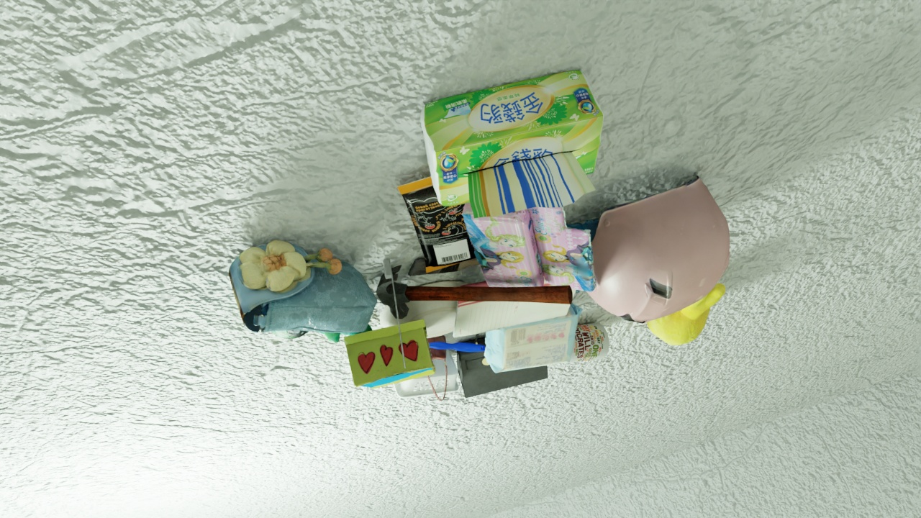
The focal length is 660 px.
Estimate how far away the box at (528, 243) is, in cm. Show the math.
Edges: (471, 243), (592, 248)
Actual size ≈ 16.4 cm
Apparent size = √((592 - 471)² + (248 - 243)²) = 121 px
Depth = focal length × actual size / apparent size = 660 × 16.4 / 121 = 89.5 cm
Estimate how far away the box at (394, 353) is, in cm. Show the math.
Edges: (349, 364), (429, 347)
Actual size ≈ 12.7 cm
Apparent size = √((429 - 349)² + (364 - 347)²) = 82 px
Depth = focal length × actual size / apparent size = 660 × 12.7 / 82 = 102.2 cm
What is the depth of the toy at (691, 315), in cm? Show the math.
Edges: (648, 328), (725, 286)
Actual size ≈ 17.3 cm
Apparent size = √((725 - 648)² + (328 - 286)²) = 88 px
Depth = focal length × actual size / apparent size = 660 × 17.3 / 88 = 129.8 cm
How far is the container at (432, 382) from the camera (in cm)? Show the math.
Edges: (399, 395), (453, 357)
Actual size ≈ 12.8 cm
Apparent size = √((453 - 399)² + (395 - 357)²) = 66 px
Depth = focal length × actual size / apparent size = 660 × 12.8 / 66 = 128.0 cm
